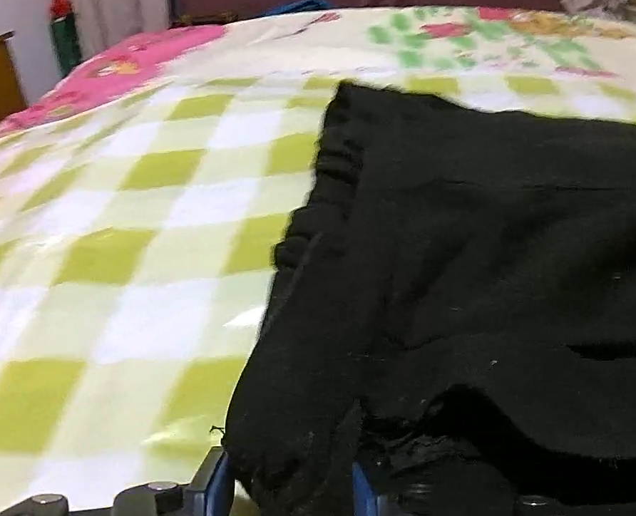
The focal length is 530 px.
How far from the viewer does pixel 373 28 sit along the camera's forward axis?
922 millimetres

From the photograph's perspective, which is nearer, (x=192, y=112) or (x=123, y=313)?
(x=123, y=313)

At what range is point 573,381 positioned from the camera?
0.502 feet

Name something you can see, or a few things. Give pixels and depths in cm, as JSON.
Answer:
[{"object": "black pants", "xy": [569, 271], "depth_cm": 19.9}, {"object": "bed", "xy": [34, 286], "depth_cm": 28.6}]

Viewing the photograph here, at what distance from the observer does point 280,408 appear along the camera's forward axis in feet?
0.48

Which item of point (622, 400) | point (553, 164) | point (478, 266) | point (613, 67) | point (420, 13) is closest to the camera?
point (622, 400)

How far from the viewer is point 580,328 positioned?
0.596 ft

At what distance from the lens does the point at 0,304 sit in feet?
0.90

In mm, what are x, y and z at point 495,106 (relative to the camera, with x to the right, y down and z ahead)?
(169, -148, 474)

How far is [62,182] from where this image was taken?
414 mm

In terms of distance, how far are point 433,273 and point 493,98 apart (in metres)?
0.36

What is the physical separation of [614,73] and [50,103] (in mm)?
879

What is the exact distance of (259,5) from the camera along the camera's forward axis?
1.98m

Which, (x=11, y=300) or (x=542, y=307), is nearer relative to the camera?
(x=542, y=307)

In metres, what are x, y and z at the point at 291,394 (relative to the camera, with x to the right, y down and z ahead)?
(-0.008, 0.040, 0.152)

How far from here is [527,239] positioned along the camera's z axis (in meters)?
0.22

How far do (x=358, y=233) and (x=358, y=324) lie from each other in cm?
5.4

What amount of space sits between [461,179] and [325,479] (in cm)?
16.7
